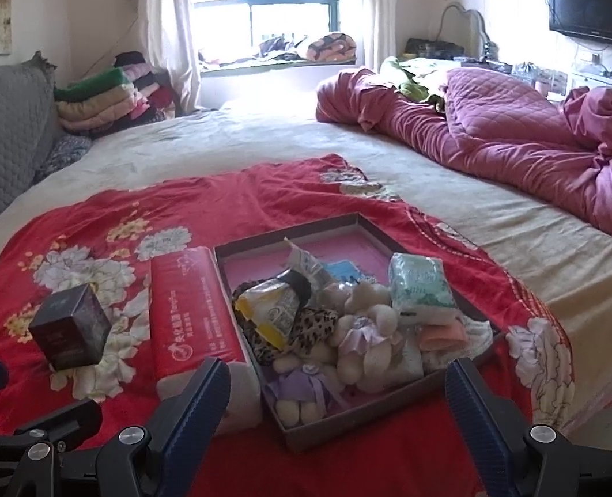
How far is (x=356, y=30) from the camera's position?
299.1 centimetres

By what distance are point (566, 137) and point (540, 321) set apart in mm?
673

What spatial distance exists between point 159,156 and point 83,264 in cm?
66.6

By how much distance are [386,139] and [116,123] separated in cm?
156.7

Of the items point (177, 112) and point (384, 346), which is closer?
point (384, 346)

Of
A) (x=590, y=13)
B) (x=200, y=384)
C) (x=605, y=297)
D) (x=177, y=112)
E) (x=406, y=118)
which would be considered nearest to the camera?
(x=200, y=384)

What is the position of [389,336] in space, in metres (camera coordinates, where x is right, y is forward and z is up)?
(0.067, 0.276, -0.071)

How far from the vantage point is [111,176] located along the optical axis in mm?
993

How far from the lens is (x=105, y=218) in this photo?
2.207ft

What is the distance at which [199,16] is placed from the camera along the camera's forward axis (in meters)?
2.944

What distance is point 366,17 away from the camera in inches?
105.18

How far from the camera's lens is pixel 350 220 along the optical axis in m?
0.546

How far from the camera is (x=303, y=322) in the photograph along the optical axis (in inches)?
12.22

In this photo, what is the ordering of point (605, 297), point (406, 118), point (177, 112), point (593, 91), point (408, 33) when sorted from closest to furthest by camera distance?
point (605, 297), point (593, 91), point (406, 118), point (177, 112), point (408, 33)

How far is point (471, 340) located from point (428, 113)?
2.980 feet

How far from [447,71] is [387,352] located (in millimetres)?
1234

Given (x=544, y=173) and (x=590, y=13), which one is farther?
(x=590, y=13)

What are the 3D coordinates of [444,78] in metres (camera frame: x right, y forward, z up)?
(0.489, 1.126, 0.634)

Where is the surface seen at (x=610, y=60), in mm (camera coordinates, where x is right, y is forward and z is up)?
(1851, 1370, 1244)

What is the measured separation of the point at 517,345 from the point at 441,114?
916mm

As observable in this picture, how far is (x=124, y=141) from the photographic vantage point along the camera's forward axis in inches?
57.85

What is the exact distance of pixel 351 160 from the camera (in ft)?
2.960

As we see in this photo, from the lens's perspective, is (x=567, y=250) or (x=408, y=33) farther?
(x=408, y=33)
